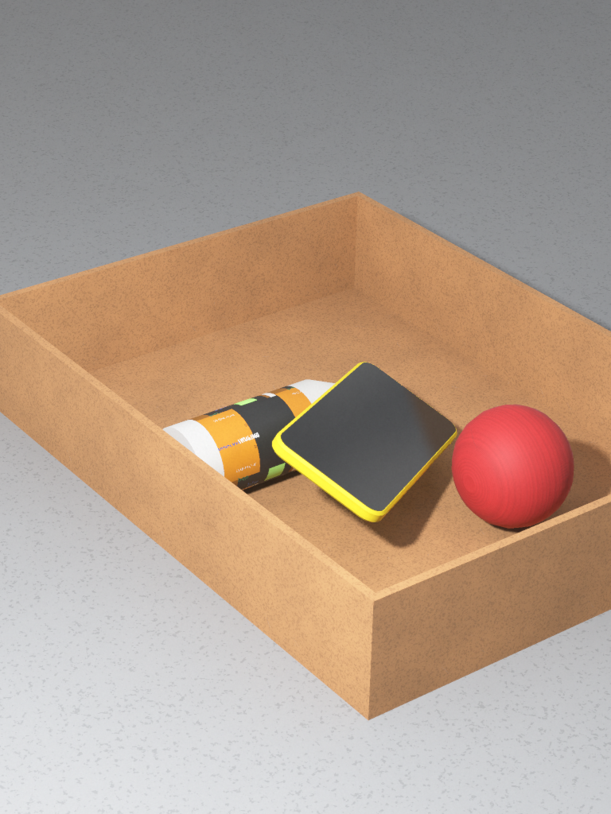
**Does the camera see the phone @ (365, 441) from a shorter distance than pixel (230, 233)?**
Yes.

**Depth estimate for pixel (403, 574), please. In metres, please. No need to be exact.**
1.2 m.

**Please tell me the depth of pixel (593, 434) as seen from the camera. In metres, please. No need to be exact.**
1.3 m.

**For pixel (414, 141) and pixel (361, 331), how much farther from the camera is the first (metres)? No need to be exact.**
0.3 m.

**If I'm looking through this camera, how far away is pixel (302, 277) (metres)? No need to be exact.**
1.5 m.

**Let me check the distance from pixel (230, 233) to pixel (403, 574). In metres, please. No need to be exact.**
0.3 m.

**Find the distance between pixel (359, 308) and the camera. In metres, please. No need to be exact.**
1.5 m.

